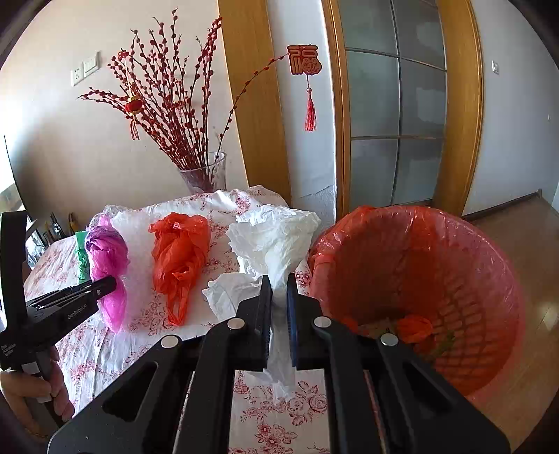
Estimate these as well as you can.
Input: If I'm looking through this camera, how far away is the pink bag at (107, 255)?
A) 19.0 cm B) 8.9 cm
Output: A
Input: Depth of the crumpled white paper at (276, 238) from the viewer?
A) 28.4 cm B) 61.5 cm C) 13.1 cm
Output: C
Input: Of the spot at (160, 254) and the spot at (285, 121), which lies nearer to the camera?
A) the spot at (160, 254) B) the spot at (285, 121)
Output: A
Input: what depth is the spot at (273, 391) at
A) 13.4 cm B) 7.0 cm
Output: A
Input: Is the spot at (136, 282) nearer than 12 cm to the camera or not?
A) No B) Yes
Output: A
